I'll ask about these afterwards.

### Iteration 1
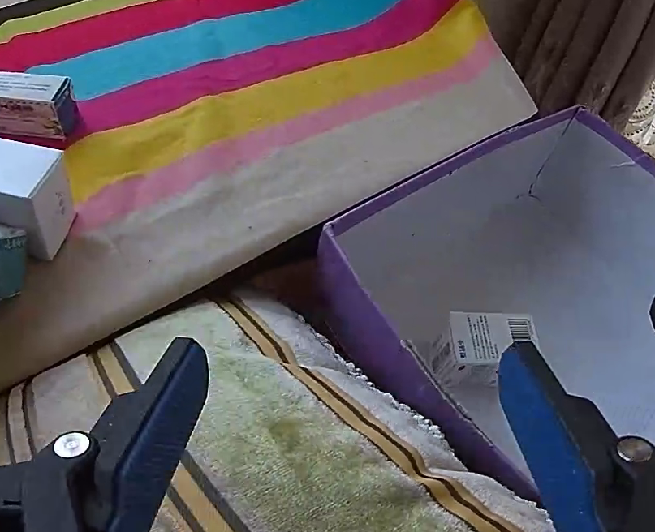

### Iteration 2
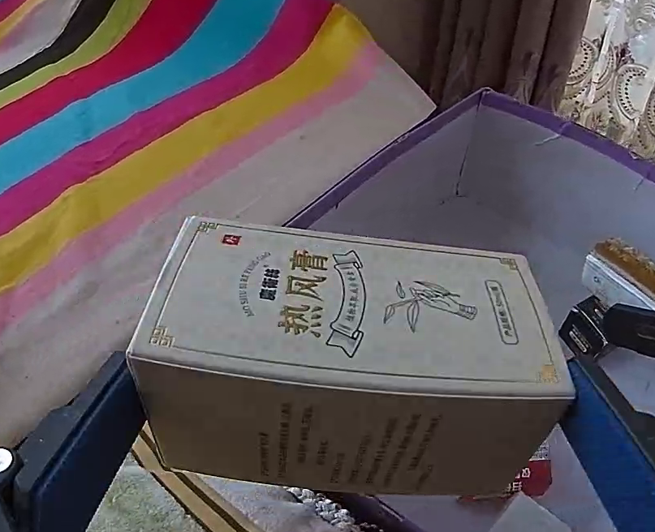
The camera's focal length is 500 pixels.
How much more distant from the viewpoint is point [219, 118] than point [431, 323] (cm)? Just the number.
24.2
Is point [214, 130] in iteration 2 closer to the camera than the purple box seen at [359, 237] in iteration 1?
No
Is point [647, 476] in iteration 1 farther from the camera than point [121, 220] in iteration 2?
No
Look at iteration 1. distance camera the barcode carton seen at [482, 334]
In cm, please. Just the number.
32.1
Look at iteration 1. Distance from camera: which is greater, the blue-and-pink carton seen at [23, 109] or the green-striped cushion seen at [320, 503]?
blue-and-pink carton
